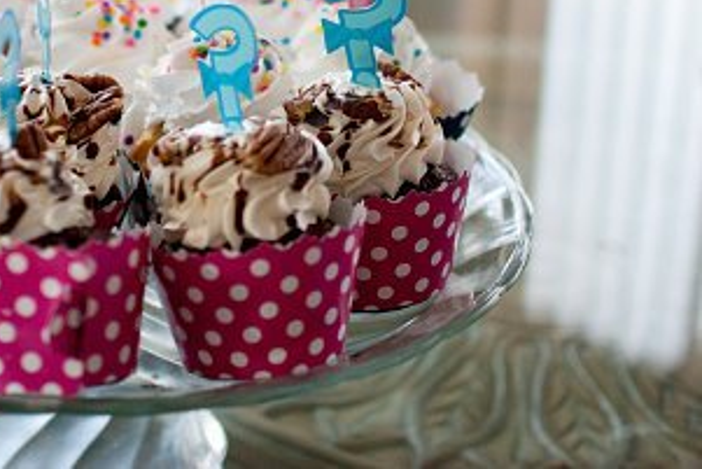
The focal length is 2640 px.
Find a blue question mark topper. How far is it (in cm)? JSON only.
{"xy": [10, 68], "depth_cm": 92.2}
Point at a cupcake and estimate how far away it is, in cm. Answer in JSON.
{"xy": [33, 274], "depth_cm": 91.9}
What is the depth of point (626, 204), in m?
1.185
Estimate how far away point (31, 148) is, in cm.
95.0
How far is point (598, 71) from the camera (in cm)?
134.1
